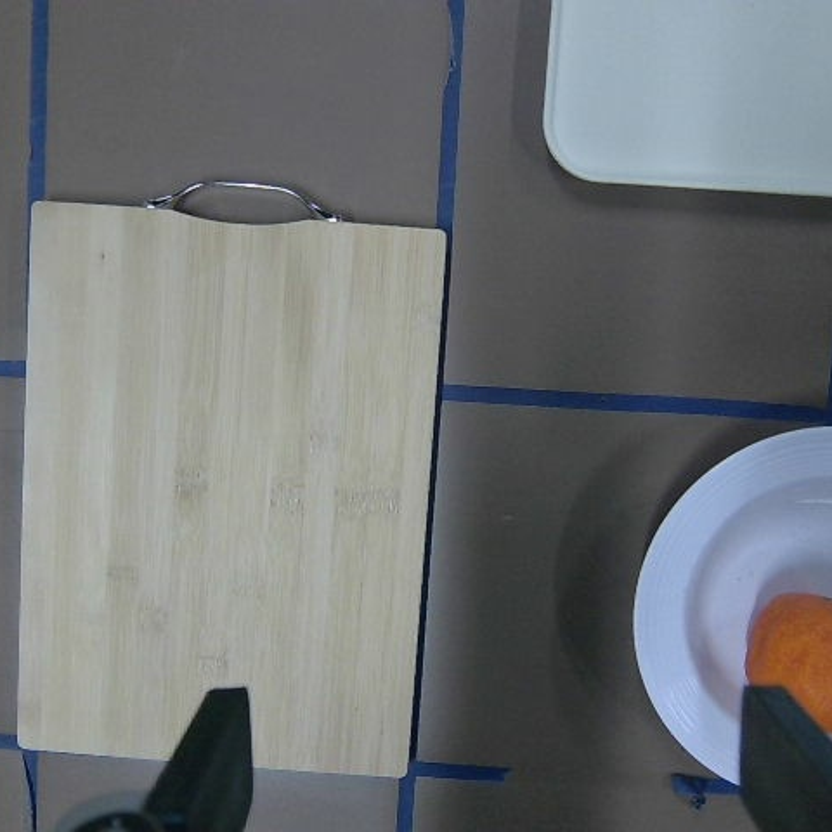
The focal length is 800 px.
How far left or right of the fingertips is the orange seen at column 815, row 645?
0.198 metres to the right
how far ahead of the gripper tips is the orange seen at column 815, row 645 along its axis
0.265 metres
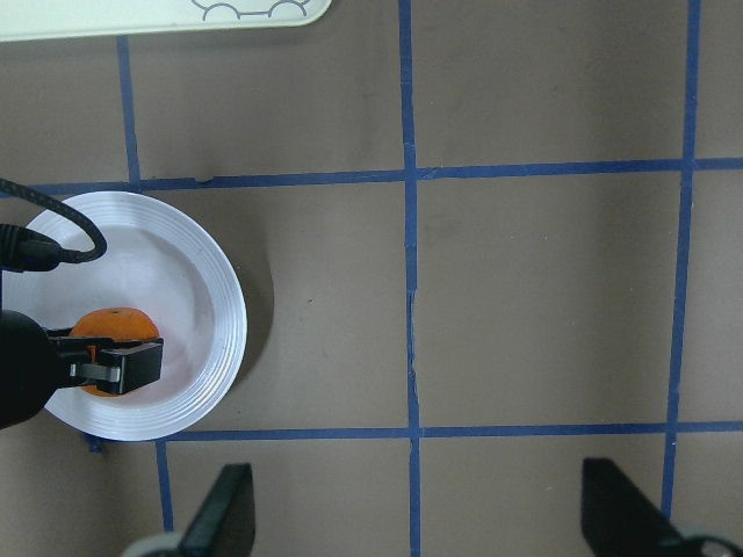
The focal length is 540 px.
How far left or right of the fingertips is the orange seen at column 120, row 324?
0.224 metres to the left
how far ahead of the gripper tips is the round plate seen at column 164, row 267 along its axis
0.325 metres
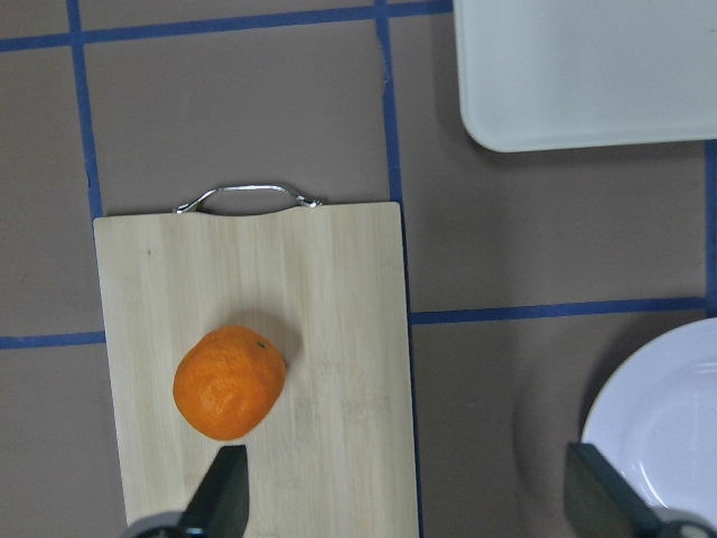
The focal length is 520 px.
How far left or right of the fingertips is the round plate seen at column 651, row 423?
0.189 metres to the right
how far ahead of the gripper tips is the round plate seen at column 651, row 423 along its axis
0.192 metres
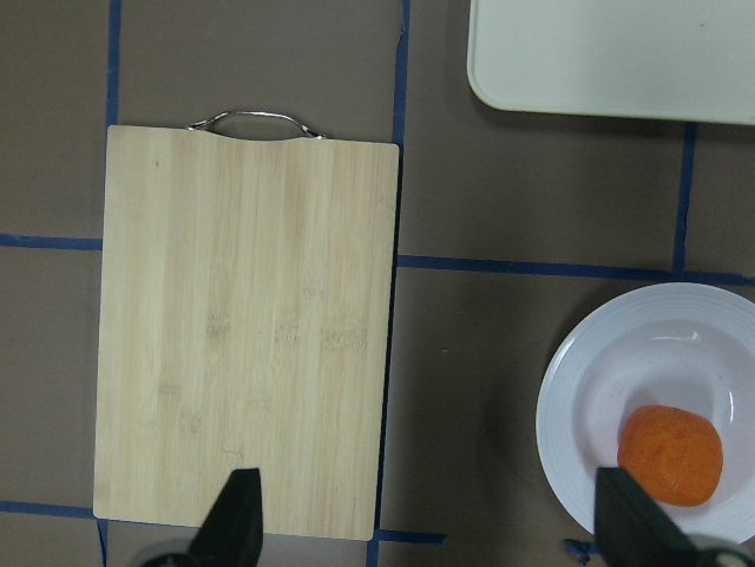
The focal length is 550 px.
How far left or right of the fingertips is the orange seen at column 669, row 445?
0.201 metres to the right
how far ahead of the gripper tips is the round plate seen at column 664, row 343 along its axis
0.291 metres
